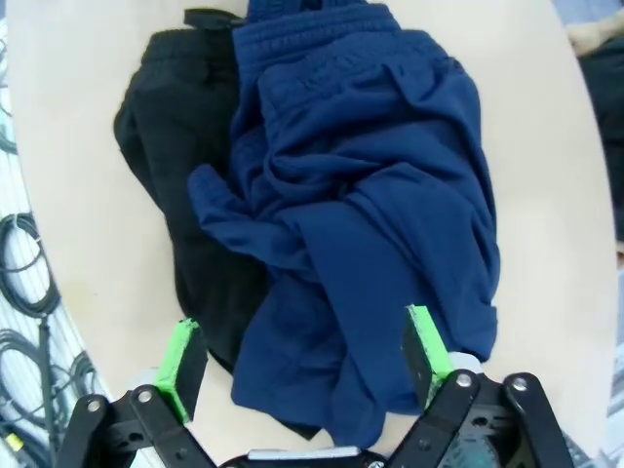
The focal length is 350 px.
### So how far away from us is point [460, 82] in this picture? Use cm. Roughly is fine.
I'd estimate 19 centimeters.

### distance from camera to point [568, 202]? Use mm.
Around 282 millimeters.

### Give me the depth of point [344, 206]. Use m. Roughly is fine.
Depth: 0.19 meters.

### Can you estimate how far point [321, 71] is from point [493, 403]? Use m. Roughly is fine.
Roughly 0.19 meters.

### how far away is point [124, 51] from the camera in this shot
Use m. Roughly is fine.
Point [124, 51] sits about 0.27 meters away.

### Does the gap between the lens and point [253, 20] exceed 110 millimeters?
Yes.

